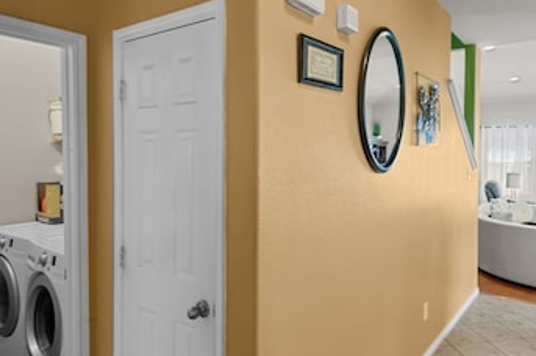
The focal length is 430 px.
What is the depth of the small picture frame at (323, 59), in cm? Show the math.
Endpoints: (299, 34), (341, 91)
True size ≈ 26.9 cm
Size in pixels = sqrt((341 - 299)^2 + (91 - 34)^2) = 71 px
Depth = focal length * true size / size in pixels = 430 * 26.9 / 71 = 162.9 cm
